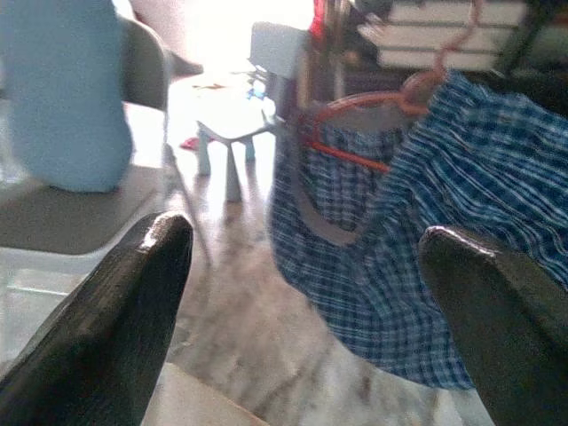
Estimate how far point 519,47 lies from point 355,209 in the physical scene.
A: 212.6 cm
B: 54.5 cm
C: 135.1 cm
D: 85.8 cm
D: 85.8 cm
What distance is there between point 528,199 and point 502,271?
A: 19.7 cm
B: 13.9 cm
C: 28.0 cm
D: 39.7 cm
C: 28.0 cm
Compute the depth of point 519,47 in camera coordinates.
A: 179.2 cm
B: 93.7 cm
B: 93.7 cm
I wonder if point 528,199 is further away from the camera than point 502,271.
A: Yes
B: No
A: Yes
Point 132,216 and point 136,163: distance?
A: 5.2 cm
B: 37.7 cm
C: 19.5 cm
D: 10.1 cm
C: 19.5 cm
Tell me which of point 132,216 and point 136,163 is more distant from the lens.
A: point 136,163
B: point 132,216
A: point 136,163
